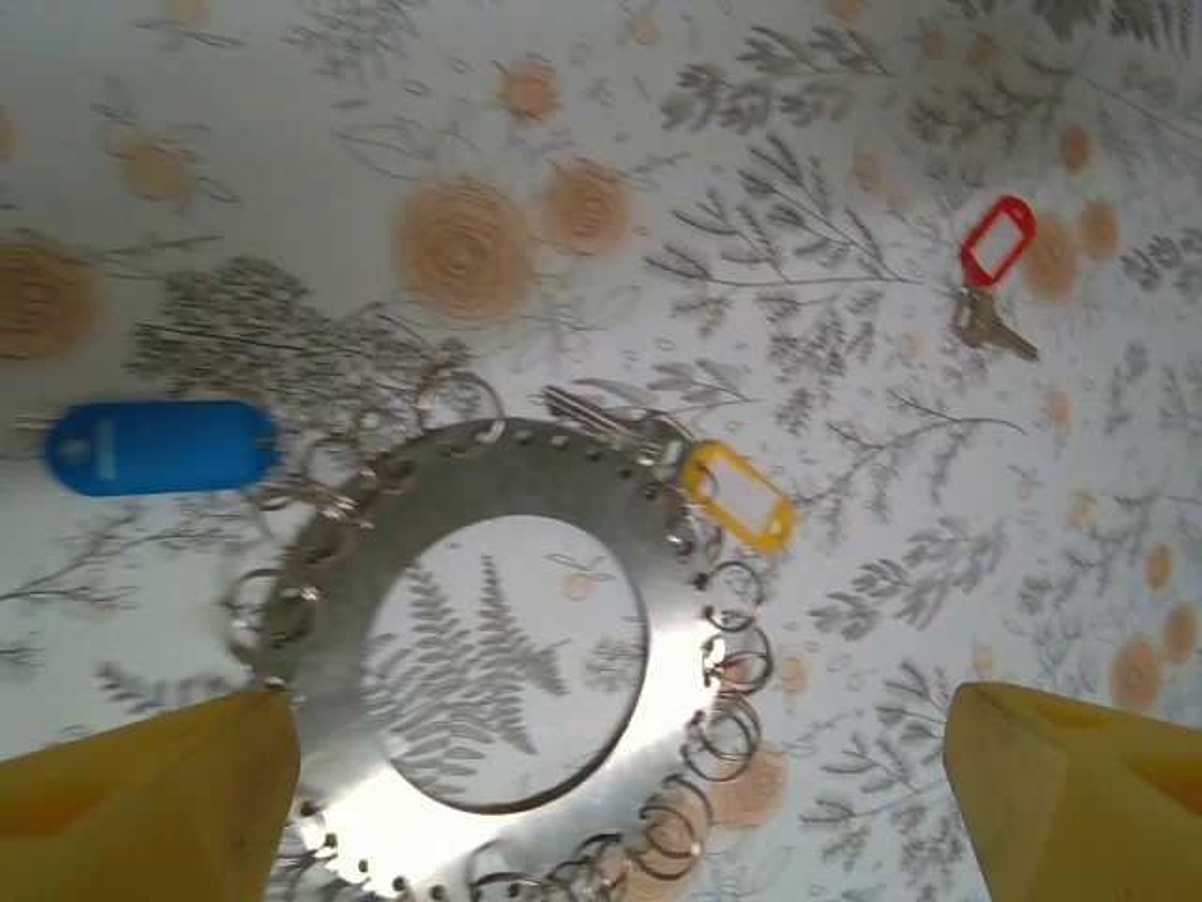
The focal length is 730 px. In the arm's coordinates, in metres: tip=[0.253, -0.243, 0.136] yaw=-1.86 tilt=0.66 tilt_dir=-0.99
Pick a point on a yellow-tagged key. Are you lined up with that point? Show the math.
Yellow-tagged key: pixel (720, 480)
Going straight down, the gripper lands at: (422, 594)
Offset right in the image ~ 0.097 m
Offset up in the image ~ 0.030 m
Image right, in the arm's axes = (cos(yaw), sin(yaw)) = (cos(-1.86), sin(-1.86)) = (-0.285, -0.958)
Image up, in the arm's axes = (-sin(yaw), cos(yaw)) = (0.958, -0.285)
Move = offset right * image right + offset up * image up = 0.097 * (-0.285, -0.958) + 0.030 * (0.958, -0.285) = (0.001, -0.101) m
Goal = tip + move = (0.253, -0.243) + (0.001, -0.101) = (0.254, -0.344) m
Length of the move = sqrt(0.001**2 + (-0.101)**2) = 0.101 m
Lined up (within 0.02 m)? 0.101 >= 0.02, so no
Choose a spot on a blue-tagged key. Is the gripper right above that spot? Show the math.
Blue-tagged key: pixel (126, 446)
Going straight down, the gripper lands at: (422, 594)
Offset right in the image ~ -0.071 m
Offset up in the image ~ 0.042 m
Image right, in the arm's axes = (cos(yaw), sin(yaw)) = (cos(-1.86), sin(-1.86)) = (-0.285, -0.958)
Image up, in the arm's axes = (-sin(yaw), cos(yaw)) = (0.958, -0.285)
Move = offset right * image right + offset up * image up = -0.071 * (-0.285, -0.958) + 0.042 * (0.958, -0.285) = (0.060, 0.056) m
Goal = tip + move = (0.253, -0.243) + (0.060, 0.056) = (0.313, -0.187) m
Length of the move = sqrt(0.060**2 + 0.056**2) = 0.082 m
Lined up (within 0.02 m)? 0.082 >= 0.02, so no
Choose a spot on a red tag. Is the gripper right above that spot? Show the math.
Red tag: pixel (996, 245)
Going straight down, the gripper lands at: (422, 594)
Offset right in the image ~ 0.238 m
Offset up in the image ~ 0.126 m
Image right, in the arm's axes = (cos(yaw), sin(yaw)) = (cos(-1.86), sin(-1.86)) = (-0.285, -0.958)
Image up, in the arm's axes = (-sin(yaw), cos(yaw)) = (0.958, -0.285)
Move = offset right * image right + offset up * image up = 0.238 * (-0.285, -0.958) + 0.126 * (0.958, -0.285) = (0.053, -0.264) m
Goal = tip + move = (0.253, -0.243) + (0.053, -0.264) = (0.306, -0.507) m
Length of the move = sqrt(0.053**2 + (-0.264)**2) = 0.269 m
Lined up (within 0.02 m)? 0.269 >= 0.02, so no
